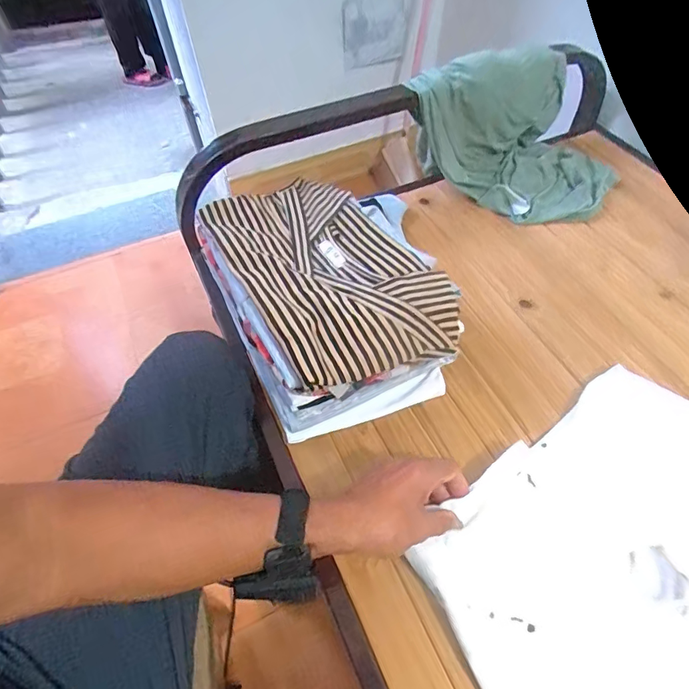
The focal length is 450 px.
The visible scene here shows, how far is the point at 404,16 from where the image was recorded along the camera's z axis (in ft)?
3.71

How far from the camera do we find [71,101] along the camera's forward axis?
232.8 centimetres

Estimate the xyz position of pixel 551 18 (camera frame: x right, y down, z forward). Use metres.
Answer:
(0.662, -1.043, 1.453)

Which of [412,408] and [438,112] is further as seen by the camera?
[438,112]

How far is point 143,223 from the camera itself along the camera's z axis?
1.33m

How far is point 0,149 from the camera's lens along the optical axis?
2.10 metres

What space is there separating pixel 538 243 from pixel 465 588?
50.9 centimetres

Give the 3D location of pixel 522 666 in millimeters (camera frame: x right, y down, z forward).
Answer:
(146, 264, 371)

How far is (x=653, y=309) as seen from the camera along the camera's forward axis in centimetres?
60.4

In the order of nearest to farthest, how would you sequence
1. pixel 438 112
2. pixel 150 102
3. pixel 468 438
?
1. pixel 468 438
2. pixel 438 112
3. pixel 150 102

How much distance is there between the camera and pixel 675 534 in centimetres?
43.2

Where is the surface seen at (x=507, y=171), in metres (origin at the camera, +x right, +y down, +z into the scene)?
(0.277, -0.294, 0.769)

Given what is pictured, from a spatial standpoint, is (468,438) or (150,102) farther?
(150,102)

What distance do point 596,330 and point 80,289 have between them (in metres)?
1.14

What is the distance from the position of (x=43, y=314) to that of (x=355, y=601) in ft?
3.43

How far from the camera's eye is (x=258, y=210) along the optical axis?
608 mm

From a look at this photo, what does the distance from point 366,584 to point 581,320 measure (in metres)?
0.43

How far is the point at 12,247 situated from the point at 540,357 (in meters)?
1.41

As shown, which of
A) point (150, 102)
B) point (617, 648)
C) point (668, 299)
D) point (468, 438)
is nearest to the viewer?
point (617, 648)

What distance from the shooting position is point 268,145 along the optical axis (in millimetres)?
642

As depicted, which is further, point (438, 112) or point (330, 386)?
point (438, 112)

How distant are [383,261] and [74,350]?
856 millimetres

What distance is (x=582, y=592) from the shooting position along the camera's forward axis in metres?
0.40
